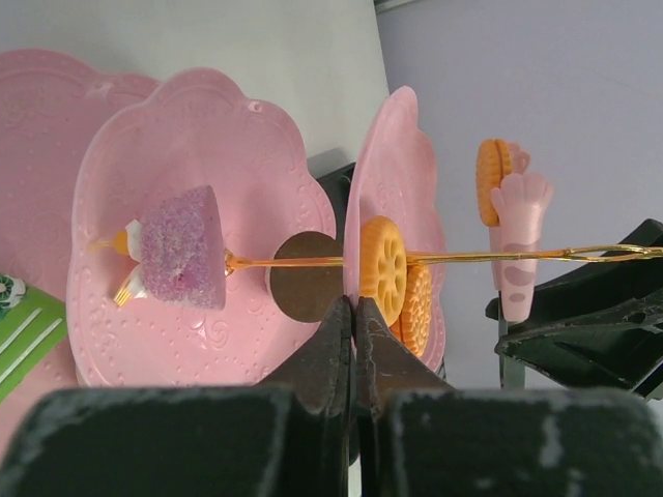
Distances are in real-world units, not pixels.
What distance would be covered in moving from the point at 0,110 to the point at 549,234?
0.799 m

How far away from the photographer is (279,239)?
276 millimetres

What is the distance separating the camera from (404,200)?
0.175 metres

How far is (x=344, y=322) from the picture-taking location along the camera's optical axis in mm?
114

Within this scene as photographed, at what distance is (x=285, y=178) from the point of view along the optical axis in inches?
10.84

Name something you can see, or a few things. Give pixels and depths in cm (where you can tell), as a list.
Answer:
- top tier (380, 156)
- gold handle (540, 254)
- purple sugared pastry (182, 250): 19.6 cm

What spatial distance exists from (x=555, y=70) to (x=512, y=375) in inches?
24.63

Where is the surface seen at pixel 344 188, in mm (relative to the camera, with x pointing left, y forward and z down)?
(-19, 609, -81)

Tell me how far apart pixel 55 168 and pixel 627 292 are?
0.364m

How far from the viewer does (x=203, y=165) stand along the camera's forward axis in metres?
0.230

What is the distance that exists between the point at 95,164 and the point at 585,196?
78.5 centimetres

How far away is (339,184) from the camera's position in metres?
0.597

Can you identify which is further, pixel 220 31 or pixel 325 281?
pixel 220 31

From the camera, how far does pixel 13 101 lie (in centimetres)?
25.3

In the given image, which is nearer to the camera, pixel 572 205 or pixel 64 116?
pixel 64 116

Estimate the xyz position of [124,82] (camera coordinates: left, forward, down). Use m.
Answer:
(0.143, 0.318, -0.116)

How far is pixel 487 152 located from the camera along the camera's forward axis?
230 millimetres

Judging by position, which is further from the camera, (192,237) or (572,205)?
(572,205)
